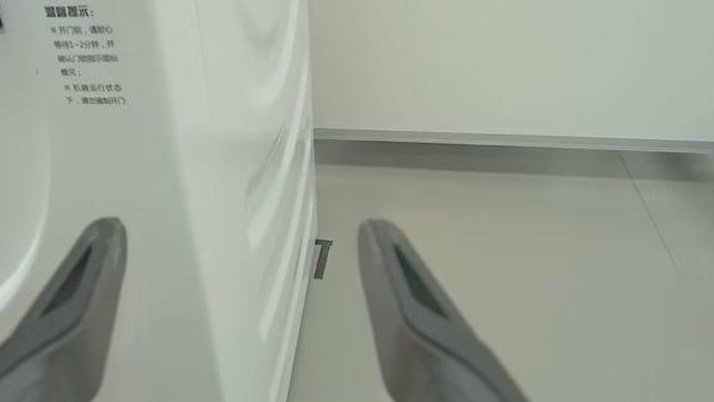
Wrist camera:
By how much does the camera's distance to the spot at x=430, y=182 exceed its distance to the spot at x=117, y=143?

77.5 cm.

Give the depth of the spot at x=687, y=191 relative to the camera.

102.4 cm.

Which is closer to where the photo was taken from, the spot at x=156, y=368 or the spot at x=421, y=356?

The spot at x=421, y=356.

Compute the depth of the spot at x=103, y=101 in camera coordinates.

26.2 cm.

